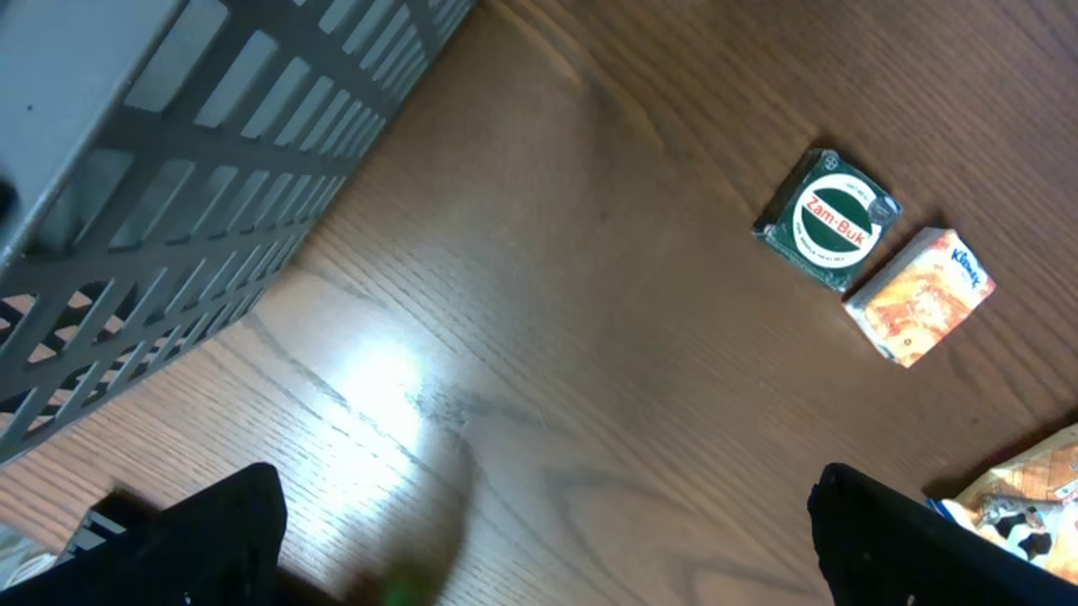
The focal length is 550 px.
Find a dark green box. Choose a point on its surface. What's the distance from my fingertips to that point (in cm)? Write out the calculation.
Where the fingertips would meet: pixel (537, 498), depth ≈ 9.5 cm
Dark green box: pixel (826, 221), depth ≈ 32.7 cm
Ahead = object depth - fingertip depth = 32.7 - 9.5 = 23.2 cm
Right of the fingertips ≈ 17.1 cm
Down from the fingertips ≈ -8.4 cm
Straight-line distance = √(ahead² + right² + down²) = √(23.2² + 17.1² + (-8.4)²) = 30.0 cm
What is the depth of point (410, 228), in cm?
34.0
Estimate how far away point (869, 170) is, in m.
0.348
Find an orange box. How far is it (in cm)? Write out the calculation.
Location: (927, 292)
Opposite edges: (872, 340), (969, 251)
Span in pixels = √((969 - 872)² + (340 - 251)²) = 132 px
Physical span ≈ 7.5 cm
Distance = focal length × physical span / span in pixels = 550 × 7.5 / 132 = 31.2 cm
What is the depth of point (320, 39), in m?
0.152
